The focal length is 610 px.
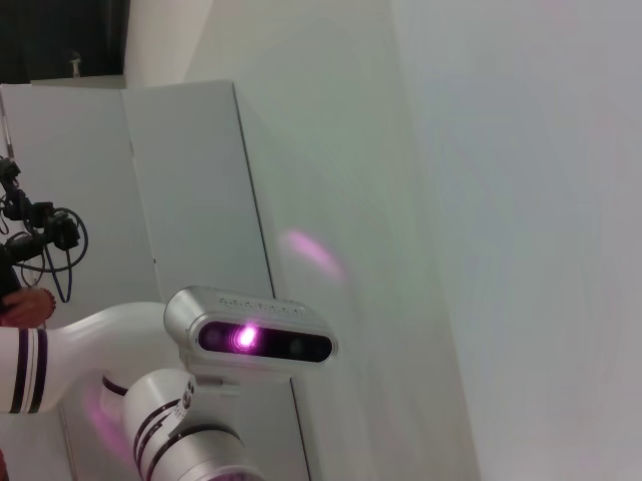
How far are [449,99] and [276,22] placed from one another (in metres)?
0.931

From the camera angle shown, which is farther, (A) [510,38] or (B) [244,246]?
(B) [244,246]

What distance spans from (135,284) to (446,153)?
1202mm

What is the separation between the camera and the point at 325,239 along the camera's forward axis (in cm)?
145.1

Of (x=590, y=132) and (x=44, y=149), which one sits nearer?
(x=590, y=132)

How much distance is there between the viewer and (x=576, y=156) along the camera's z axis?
54.7 centimetres

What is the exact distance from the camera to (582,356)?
0.582m

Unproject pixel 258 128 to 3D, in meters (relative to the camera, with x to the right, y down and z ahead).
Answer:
(-0.199, -0.326, 1.732)

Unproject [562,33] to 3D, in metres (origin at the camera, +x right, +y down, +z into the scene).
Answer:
(0.206, -0.184, 0.538)

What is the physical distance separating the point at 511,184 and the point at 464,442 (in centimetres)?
59.2

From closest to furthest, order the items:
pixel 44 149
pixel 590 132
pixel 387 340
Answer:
1. pixel 590 132
2. pixel 387 340
3. pixel 44 149

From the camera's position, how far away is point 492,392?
73.2cm

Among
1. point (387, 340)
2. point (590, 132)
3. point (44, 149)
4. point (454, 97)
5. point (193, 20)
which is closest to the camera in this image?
point (590, 132)

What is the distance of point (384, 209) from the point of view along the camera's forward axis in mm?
1182

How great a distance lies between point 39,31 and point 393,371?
10.288 feet

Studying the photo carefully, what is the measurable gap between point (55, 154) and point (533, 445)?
145.4cm

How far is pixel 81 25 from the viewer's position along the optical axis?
3484mm

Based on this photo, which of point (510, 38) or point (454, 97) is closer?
point (510, 38)

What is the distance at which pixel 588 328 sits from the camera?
22.35 inches

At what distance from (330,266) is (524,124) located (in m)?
0.882

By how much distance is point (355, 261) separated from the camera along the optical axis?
133.0cm

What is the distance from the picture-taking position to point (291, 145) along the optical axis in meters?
1.541

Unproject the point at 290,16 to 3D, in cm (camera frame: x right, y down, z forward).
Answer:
(-8.8, -53.2, 143.3)
